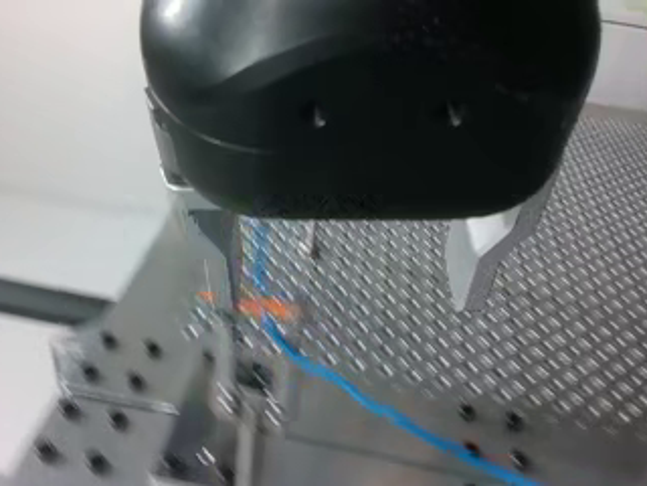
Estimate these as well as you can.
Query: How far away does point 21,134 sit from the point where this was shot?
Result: 1.658 meters
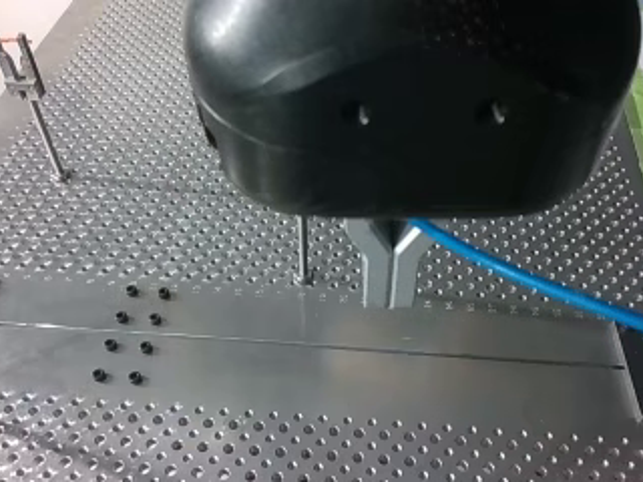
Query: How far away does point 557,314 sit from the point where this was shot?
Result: 0.559 meters
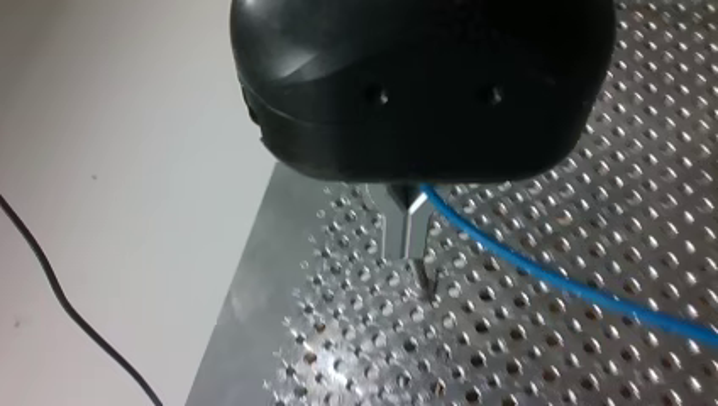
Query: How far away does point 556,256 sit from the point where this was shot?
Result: 0.316 meters
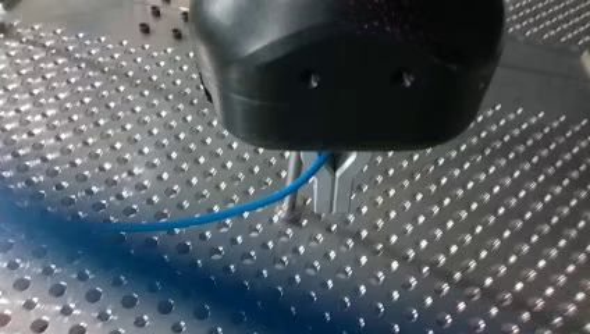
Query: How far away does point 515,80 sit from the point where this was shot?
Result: 0.411 meters
